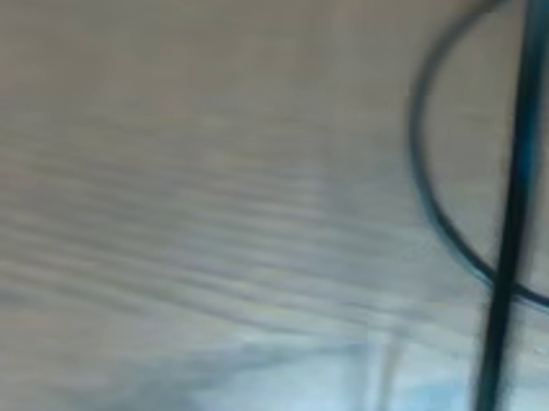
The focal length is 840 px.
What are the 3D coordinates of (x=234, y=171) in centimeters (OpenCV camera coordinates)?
(-1.4, -1.4, 36.1)

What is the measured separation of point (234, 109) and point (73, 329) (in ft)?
0.367

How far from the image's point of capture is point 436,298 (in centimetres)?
34.2

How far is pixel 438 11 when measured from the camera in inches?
13.48

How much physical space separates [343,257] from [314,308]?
24 mm

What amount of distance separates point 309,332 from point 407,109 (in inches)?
3.94

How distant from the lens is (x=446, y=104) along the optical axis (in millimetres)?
341

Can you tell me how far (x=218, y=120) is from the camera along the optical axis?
36.2 centimetres

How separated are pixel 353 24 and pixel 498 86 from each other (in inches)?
2.54

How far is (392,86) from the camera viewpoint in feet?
1.137

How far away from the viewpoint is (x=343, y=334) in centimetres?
35.0

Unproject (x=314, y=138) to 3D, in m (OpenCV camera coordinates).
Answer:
(0.018, -0.028, 0.354)

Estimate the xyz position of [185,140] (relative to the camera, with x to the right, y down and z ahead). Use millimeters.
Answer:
(-33, -26, 365)

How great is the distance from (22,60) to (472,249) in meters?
0.199

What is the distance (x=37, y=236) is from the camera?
1.243ft

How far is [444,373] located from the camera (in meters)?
0.341

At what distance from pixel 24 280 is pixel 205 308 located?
0.075 metres

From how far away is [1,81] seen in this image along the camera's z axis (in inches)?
15.06
